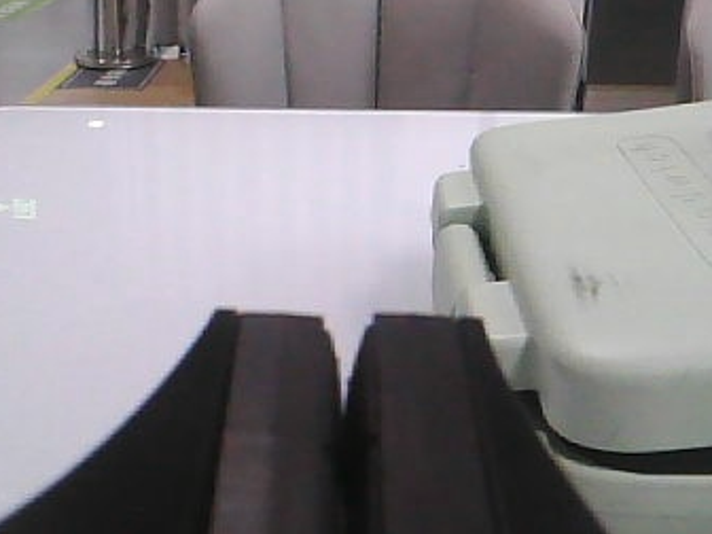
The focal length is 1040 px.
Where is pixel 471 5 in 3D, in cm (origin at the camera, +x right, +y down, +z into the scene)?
(15.0, -33.7, 131.6)

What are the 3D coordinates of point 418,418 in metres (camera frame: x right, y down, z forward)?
(0.006, 0.013, 0.095)

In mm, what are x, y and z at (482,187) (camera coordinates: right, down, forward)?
(61, -38, 500)

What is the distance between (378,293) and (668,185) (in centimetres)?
20.3

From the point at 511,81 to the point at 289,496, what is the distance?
125.3 centimetres

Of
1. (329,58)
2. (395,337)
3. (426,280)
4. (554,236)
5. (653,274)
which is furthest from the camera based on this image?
(329,58)

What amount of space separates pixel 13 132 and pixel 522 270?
23.05 inches

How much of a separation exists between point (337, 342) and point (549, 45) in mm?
801

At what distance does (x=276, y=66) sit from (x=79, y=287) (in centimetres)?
76.2

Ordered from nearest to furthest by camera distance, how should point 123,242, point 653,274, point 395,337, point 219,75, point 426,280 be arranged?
1. point 395,337
2. point 653,274
3. point 426,280
4. point 123,242
5. point 219,75

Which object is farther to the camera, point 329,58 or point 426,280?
point 329,58

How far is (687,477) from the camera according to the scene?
1.159ft

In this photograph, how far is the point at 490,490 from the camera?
0.282ft

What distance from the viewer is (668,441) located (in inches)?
13.65

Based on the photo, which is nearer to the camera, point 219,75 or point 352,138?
point 352,138

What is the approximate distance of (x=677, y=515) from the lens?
359 millimetres

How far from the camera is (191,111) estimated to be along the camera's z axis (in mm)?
929

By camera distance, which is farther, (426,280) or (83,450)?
(426,280)

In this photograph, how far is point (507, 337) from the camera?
1.243ft

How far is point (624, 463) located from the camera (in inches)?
14.14

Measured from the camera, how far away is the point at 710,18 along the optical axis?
1.261m

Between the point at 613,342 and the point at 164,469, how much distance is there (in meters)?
0.285

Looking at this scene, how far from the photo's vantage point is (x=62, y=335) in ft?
1.828
